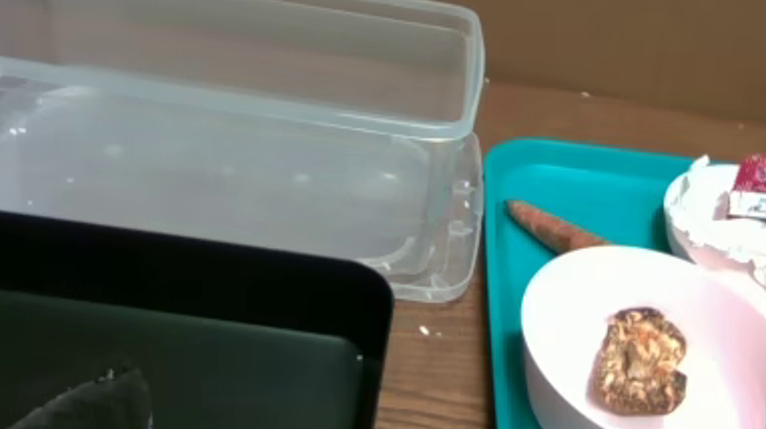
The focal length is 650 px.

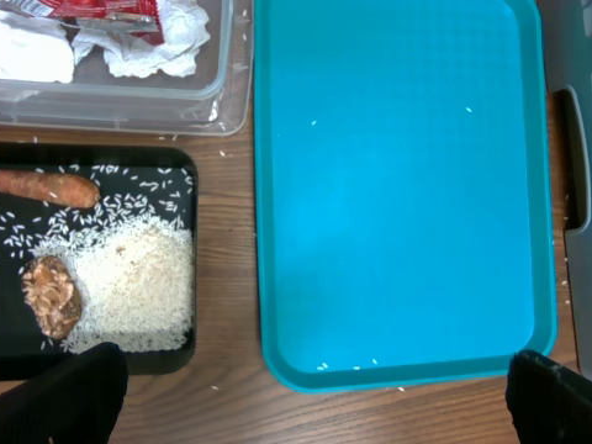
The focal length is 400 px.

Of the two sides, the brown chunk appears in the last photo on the left.
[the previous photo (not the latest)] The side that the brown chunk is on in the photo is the right.
